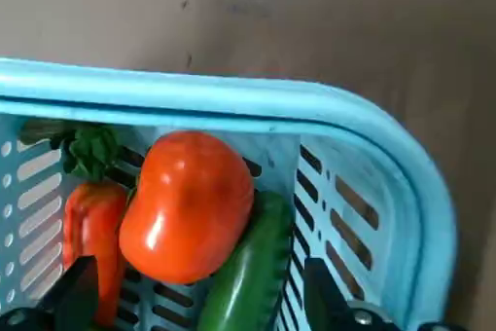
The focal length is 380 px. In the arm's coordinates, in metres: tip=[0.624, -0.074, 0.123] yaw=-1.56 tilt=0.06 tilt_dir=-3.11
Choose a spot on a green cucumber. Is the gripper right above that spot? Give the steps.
Green cucumber: pixel (243, 297)
Where the gripper would land: (207, 221)
Offset right in the image ≈ 0.020 m
Offset up in the image ≈ -0.064 m
Image right, in the arm's axes = (cos(yaw), sin(yaw)) = (cos(-1.56), sin(-1.56)) = (0.011, -1.000)
Image up, in the arm's axes = (-sin(yaw), cos(yaw)) = (1.000, 0.011)
Move = offset right × image right + offset up × image up = 0.020 × (0.011, -1.000) + (-0.064) × (1.000, 0.011) = (-0.064, -0.021) m
Goal = tip + move = (0.624, -0.074) + (-0.064, -0.021) = (0.560, -0.095) m
Distance to move = √((-0.064)² + (-0.021)²) = 0.067 m
Lined up (within 0.02 m)? 0.067 ≥ 0.02, so no
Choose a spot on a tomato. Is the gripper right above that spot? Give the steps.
Tomato: pixel (189, 211)
Where the gripper would land: (207, 221)
Offset right in the image ≈ -0.010 m
Offset up in the image ≈ 0.006 m
Image right, in the arm's axes = (cos(yaw), sin(yaw)) = (cos(-1.56), sin(-1.56)) = (0.011, -1.000)
Image up, in the arm's axes = (-sin(yaw), cos(yaw)) = (1.000, 0.011)
Move = offset right × image right + offset up × image up = -0.010 × (0.011, -1.000) + 0.006 × (1.000, 0.011) = (0.006, 0.010) m
Goal = tip + move = (0.624, -0.074) + (0.006, 0.010) = (0.630, -0.064) m
Distance to move = √(0.006² + 0.010²) = 0.012 m
Lined up (within 0.02 m)? 0.012 < 0.02, so yes
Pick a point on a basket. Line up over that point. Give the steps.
Basket: pixel (366, 192)
Where the gripper would land: (207, 221)
Offset right in the image ≈ 0.063 m
Offset up in the image ≈ 0.032 m
Image right, in the arm's axes = (cos(yaw), sin(yaw)) = (cos(-1.56), sin(-1.56)) = (0.011, -1.000)
Image up, in the arm's axes = (-sin(yaw), cos(yaw)) = (1.000, 0.011)
Move = offset right × image right + offset up × image up = 0.063 × (0.011, -1.000) + 0.032 × (1.000, 0.011) = (0.033, -0.063) m
Goal = tip + move = (0.624, -0.074) + (0.033, -0.063) = (0.657, -0.137) m
Distance to move = √(0.033² + (-0.063)²) = 0.071 m
Lined up to begin with (within 0.02 m)? 0.071 ≥ 0.02, so no
